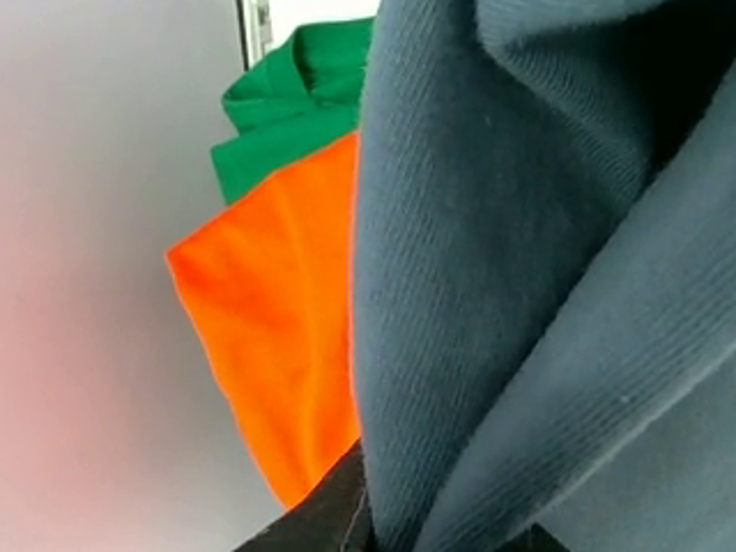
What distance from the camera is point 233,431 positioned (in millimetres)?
525

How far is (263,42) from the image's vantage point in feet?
1.653

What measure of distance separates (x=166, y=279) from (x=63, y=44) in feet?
0.417

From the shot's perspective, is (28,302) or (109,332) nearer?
(28,302)

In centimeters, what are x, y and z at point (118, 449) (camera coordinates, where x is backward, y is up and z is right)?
(-46.1, -8.8, -12.5)

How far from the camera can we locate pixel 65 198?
1.498 feet

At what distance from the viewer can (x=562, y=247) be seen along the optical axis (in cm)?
10.9

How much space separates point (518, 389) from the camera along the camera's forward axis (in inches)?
3.75

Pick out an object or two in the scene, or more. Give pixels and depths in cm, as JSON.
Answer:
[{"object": "orange-red t-shirt", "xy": [288, 318], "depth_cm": 41.0}, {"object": "green t-shirt", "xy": [297, 100], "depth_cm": 47.0}]

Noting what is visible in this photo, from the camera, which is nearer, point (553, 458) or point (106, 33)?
point (553, 458)

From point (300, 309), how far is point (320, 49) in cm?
14.0

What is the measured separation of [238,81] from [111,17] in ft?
0.237

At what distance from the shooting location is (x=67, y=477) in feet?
1.434

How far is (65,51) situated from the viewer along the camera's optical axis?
468 mm

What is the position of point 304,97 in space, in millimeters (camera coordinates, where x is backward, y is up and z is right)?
(-469, 90, -31)

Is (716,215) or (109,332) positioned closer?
(716,215)

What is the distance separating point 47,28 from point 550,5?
1.381ft

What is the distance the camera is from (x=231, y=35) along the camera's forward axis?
53.6cm
